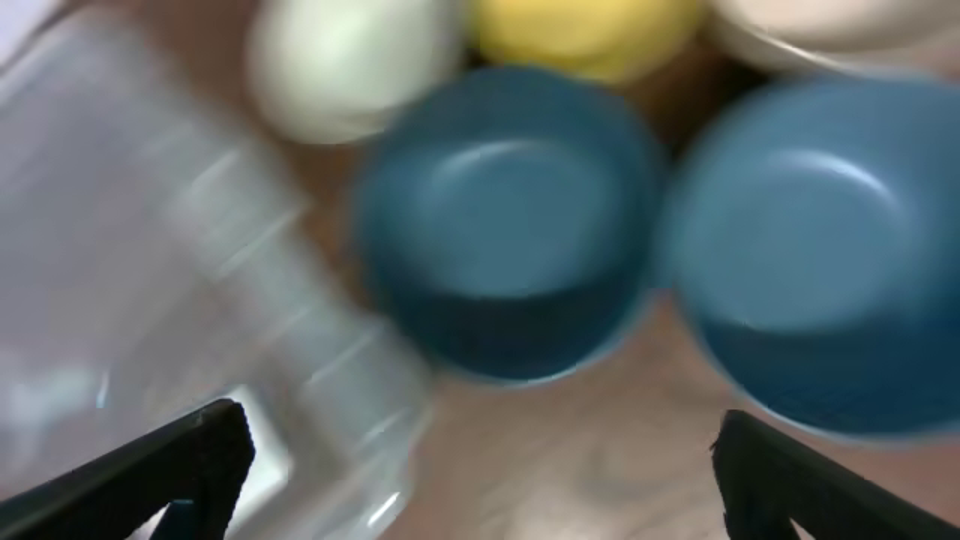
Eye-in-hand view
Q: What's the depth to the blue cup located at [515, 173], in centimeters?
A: Looks like 30.5 cm.
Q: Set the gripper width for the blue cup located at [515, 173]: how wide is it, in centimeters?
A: Close to 17.2 cm.
